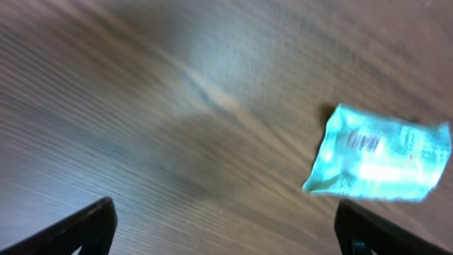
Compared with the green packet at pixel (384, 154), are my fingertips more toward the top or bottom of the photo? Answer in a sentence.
The fingertips are nearer the bottom of the photo than the green packet at pixel (384, 154).
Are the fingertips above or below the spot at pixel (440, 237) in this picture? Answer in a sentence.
In the picture, the fingertips are above the spot at pixel (440, 237).
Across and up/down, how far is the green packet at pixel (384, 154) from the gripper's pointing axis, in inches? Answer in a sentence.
It's 5.9 inches to the right and 1.7 inches down in the gripper's frame.
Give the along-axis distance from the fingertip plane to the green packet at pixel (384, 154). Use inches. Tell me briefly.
Close to 4.5 inches.
